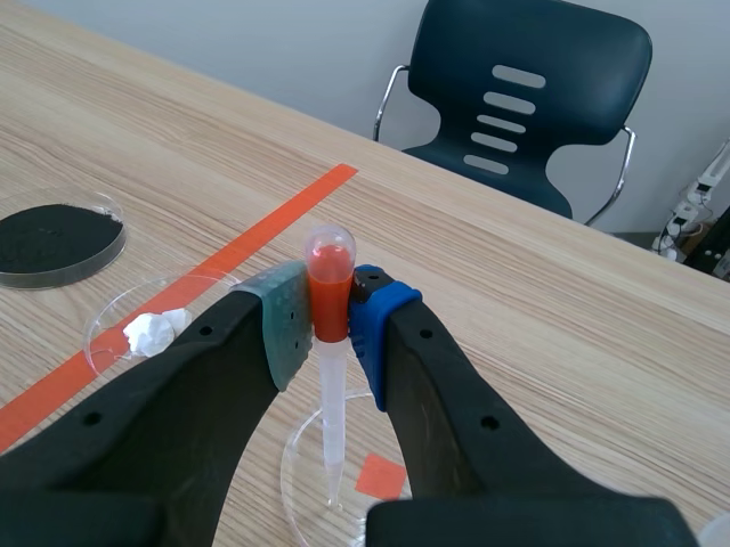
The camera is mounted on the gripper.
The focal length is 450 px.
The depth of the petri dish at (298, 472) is 20.7 centimetres.
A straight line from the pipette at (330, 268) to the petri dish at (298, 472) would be 14.4 centimetres long.
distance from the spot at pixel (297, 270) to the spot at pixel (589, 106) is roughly 94.0 centimetres
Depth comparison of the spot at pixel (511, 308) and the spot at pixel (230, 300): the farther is the spot at pixel (511, 308).
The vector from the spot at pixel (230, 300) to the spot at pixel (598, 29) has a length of 97.4 centimetres.
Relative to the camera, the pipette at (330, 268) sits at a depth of 10.1 centimetres.
